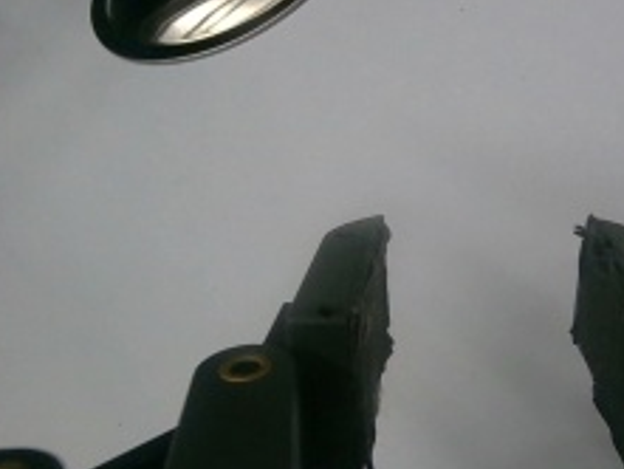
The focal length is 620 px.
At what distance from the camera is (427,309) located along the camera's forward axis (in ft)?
0.595

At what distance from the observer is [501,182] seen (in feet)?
0.629

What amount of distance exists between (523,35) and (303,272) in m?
0.119

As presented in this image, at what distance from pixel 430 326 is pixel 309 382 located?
0.108 metres

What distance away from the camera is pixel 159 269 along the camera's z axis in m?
0.234

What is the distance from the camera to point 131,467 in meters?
0.069

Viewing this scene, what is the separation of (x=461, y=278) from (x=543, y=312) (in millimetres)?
27

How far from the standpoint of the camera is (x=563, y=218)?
0.176 metres

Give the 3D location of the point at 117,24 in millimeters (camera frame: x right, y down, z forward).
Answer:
(-93, -104, 324)

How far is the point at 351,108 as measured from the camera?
0.235 meters

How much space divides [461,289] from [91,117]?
19.8 cm

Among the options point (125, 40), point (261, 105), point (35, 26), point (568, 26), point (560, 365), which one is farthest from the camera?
point (35, 26)

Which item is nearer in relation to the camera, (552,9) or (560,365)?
(560,365)

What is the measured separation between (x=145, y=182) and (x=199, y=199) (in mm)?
30

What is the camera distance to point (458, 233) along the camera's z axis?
0.189m

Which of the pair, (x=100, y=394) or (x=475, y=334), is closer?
(x=475, y=334)

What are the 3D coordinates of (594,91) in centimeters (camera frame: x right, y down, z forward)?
(9.4, -4.8, 19.3)

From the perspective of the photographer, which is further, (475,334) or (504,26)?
(504,26)

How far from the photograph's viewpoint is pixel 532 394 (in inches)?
6.15

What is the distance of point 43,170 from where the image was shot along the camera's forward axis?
29.3cm

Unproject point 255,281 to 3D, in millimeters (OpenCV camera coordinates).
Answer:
(-18, 16, 214)

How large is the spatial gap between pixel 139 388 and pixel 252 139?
0.328ft

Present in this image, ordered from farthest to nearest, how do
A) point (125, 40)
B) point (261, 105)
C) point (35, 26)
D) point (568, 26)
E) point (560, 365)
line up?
point (35, 26)
point (125, 40)
point (261, 105)
point (568, 26)
point (560, 365)
